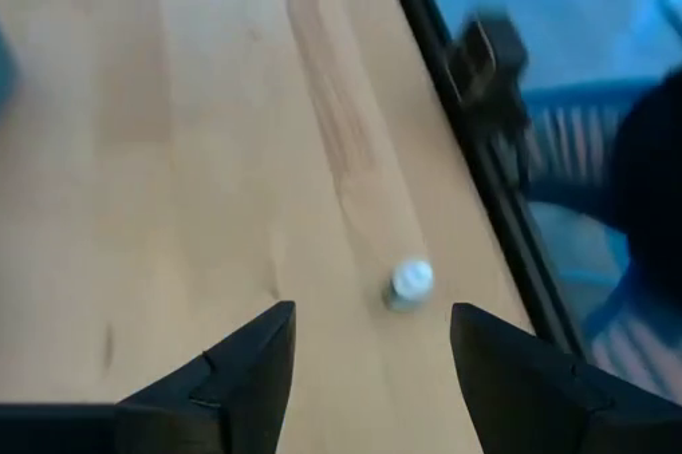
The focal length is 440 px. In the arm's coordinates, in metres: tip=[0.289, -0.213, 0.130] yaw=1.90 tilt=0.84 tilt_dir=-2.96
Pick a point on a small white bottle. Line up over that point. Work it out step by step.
Small white bottle: at (410, 287)
Spot straight below the gripper: (311, 397)
Error right in the image ≈ 0.046 m
Error up in the image ≈ 0.050 m
Image right, in the arm's axes = (cos(yaw), sin(yaw)) = (cos(1.90), sin(1.90)) = (-0.323, 0.946)
Image up, in the arm's axes = (-sin(yaw), cos(yaw)) = (-0.946, -0.323)
Move = error right × image right + error up × image up = 0.046 × (-0.323, 0.946) + 0.050 × (-0.946, -0.323) = (-0.062, 0.027) m
Target = tip + move = (0.289, -0.213) + (-0.062, 0.027) = (0.227, -0.186) m
Length of the move = √((-0.062)² + 0.027²) = 0.068 m
Already lined up (within 0.02 m)? 0.068 ≥ 0.02, so no
